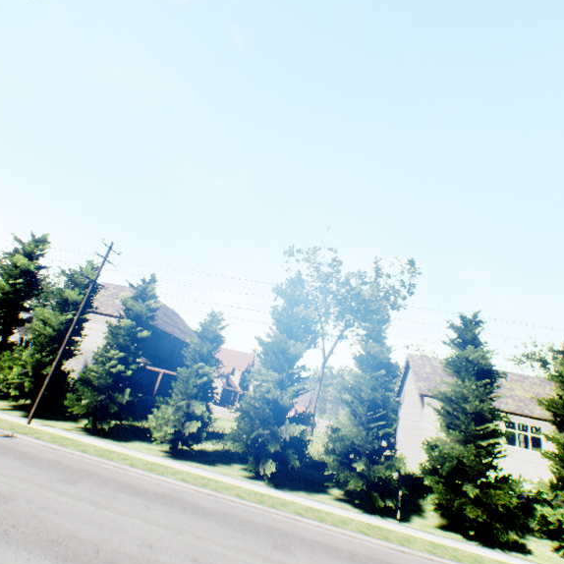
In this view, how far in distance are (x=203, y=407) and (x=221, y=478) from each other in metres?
3.98

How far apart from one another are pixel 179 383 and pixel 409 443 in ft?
75.2

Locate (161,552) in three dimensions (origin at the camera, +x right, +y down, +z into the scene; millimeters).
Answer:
(-3144, 7091, 8328)

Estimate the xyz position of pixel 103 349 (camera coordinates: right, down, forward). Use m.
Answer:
(-11.72, 4.45, 20.88)

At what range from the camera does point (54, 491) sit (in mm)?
10500

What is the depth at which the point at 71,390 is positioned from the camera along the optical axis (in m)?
26.9

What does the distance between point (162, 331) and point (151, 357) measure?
2703 millimetres

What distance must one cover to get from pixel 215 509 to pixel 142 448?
9032mm

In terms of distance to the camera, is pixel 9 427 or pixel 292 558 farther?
pixel 9 427

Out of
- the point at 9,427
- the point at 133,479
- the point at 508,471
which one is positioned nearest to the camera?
the point at 133,479

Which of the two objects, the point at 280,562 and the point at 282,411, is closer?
the point at 280,562

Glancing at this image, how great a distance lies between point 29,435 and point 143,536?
36.7ft

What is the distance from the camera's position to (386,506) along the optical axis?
17890 mm

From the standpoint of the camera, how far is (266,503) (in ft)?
45.1

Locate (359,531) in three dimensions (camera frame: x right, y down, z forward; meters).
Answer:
(3.16, 10.21, 12.91)

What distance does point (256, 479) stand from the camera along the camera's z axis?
705 inches

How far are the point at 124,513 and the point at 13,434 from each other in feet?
32.8

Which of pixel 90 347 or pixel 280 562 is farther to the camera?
pixel 90 347

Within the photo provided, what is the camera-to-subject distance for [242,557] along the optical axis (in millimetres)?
8979

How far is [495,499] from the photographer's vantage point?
49.0 ft

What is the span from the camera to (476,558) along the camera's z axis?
41.9 feet

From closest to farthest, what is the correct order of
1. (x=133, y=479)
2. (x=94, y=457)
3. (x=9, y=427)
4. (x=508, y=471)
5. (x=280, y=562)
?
(x=280, y=562) < (x=133, y=479) < (x=94, y=457) < (x=9, y=427) < (x=508, y=471)

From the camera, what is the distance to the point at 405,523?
52.0 feet
